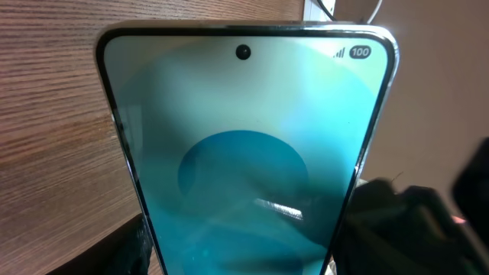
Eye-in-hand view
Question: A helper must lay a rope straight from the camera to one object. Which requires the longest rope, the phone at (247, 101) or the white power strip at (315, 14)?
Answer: the white power strip

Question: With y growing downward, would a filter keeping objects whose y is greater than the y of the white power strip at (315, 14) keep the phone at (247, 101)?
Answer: yes

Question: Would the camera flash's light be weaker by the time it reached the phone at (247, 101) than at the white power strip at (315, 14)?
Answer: no

